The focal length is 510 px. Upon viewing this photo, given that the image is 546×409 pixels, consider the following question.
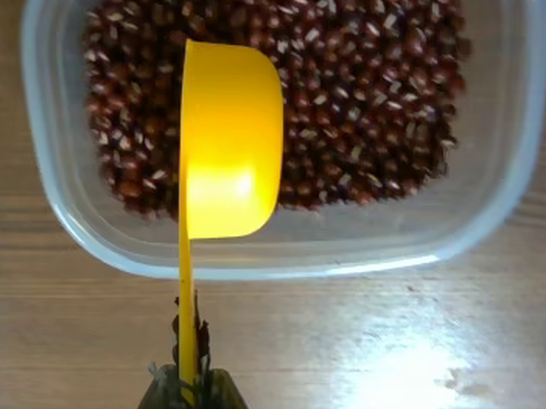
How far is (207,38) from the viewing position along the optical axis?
0.180 metres

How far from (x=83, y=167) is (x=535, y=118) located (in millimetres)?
148

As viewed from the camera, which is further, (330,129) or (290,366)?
(290,366)

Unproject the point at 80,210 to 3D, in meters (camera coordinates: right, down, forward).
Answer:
(-0.066, 0.002, 0.166)

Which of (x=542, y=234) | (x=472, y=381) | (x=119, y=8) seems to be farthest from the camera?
(x=472, y=381)

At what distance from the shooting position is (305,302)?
0.265 meters

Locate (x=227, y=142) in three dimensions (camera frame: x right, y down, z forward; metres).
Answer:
(-0.013, -0.017, 0.138)

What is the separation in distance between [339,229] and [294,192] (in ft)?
0.079

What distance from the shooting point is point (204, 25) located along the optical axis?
179mm

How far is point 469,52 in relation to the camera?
0.188 meters

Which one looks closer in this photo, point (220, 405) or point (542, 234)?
point (220, 405)

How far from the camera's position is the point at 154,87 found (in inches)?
7.13

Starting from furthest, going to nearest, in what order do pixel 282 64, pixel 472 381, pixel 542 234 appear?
pixel 472 381 → pixel 542 234 → pixel 282 64

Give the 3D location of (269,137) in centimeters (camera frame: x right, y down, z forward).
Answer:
(-0.1, -1.9, 14.4)

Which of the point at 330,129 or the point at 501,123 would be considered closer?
the point at 501,123

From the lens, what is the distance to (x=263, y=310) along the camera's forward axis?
0.867 feet

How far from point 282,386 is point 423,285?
0.092m

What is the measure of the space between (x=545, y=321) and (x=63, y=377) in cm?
25.7

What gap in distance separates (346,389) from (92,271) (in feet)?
0.496

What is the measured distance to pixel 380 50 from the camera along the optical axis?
190mm

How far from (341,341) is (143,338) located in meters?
0.105

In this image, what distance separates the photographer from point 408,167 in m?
0.208

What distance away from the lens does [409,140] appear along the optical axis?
0.204 meters
